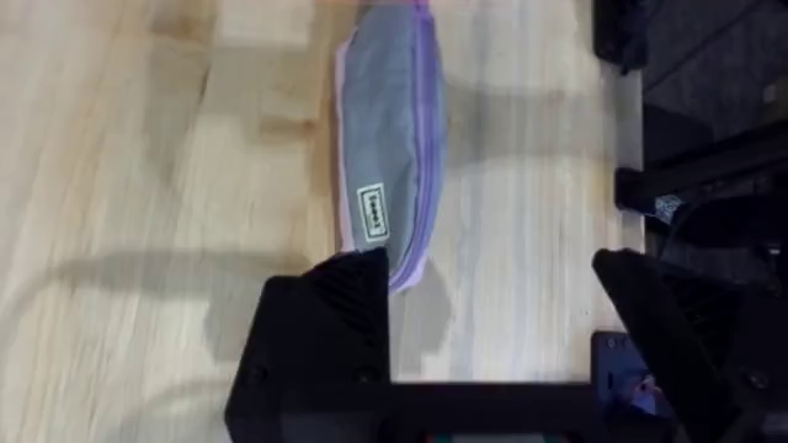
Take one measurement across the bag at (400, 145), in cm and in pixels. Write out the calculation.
Actual size ≈ 7.8 cm
Edge pixels: (339, 147), (444, 145)
Apparent size = sqrt((444 - 339)^2 + (147 - 145)^2) = 105 px
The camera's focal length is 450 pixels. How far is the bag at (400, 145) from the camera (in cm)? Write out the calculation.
Depth = focal length * actual size / apparent size = 450 * 7.8 / 105 = 33.4 cm
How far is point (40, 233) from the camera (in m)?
0.297
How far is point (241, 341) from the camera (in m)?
0.329
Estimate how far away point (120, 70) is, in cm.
32.9
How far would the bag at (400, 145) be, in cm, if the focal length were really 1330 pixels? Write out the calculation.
Depth = focal length * actual size / apparent size = 1330 * 7.8 / 105 = 98.8 cm
